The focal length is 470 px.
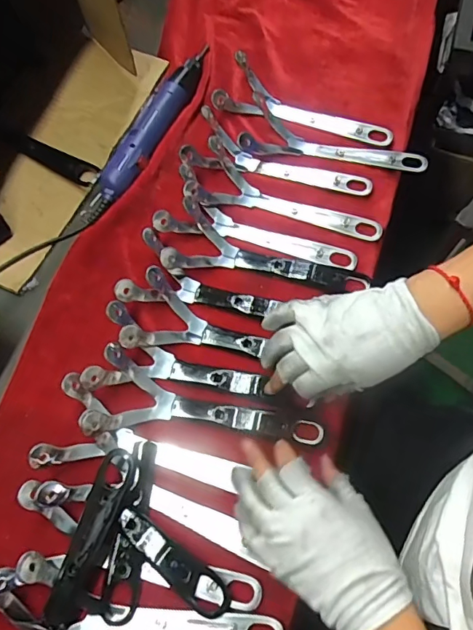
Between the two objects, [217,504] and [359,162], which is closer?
[217,504]

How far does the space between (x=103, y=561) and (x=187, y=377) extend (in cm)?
18.0

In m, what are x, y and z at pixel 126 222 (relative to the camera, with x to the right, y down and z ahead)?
(-0.125, -0.105, 0.540)

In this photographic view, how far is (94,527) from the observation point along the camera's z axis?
0.400 m

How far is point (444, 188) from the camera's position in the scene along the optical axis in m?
1.050

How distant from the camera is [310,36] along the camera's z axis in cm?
65.4

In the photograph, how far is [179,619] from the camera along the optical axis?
393mm

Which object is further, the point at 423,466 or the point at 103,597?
the point at 423,466

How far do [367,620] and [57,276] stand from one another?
43.2 centimetres

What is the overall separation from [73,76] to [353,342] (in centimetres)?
54.0

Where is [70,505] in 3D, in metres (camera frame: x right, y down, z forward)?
(-0.151, 0.173, 0.428)

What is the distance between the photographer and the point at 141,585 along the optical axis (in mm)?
404

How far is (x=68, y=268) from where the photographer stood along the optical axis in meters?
0.526

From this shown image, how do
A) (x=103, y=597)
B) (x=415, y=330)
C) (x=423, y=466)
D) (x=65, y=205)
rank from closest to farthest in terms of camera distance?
(x=415, y=330)
(x=103, y=597)
(x=423, y=466)
(x=65, y=205)

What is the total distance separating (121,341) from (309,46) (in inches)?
18.93

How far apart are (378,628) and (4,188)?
0.591m

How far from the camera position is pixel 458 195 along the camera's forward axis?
3.439 feet

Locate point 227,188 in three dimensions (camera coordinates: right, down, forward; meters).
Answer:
(-0.011, -0.149, 0.560)

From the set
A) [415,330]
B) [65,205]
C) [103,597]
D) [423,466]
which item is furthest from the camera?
[65,205]

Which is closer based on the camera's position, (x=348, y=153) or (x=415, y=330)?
(x=415, y=330)

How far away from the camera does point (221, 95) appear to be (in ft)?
1.933

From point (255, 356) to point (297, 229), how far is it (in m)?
0.161

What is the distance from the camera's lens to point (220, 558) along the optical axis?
41.1cm
